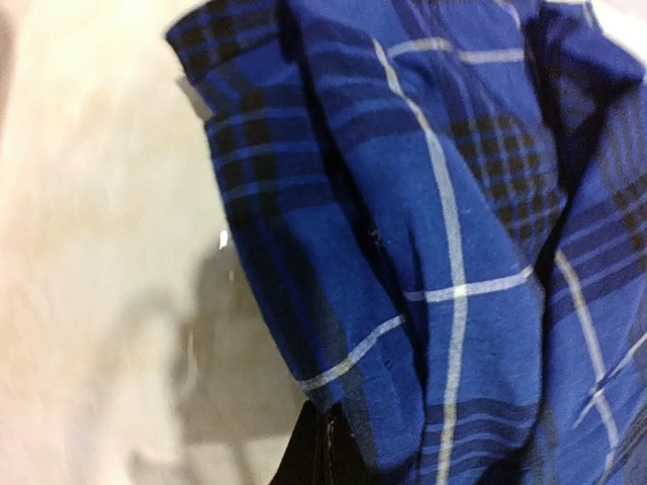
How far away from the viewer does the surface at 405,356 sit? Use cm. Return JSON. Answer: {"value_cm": 9.8}
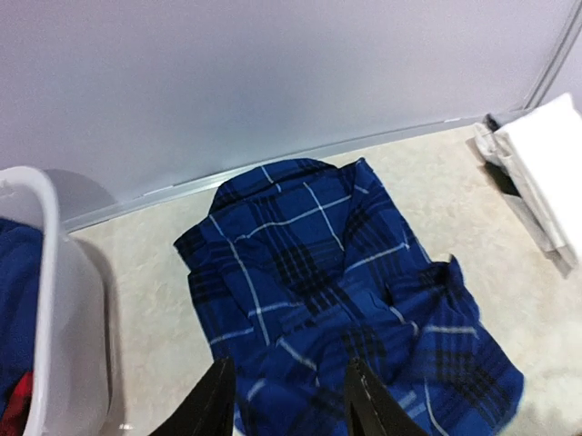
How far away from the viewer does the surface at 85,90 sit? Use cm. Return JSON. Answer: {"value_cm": 25.1}
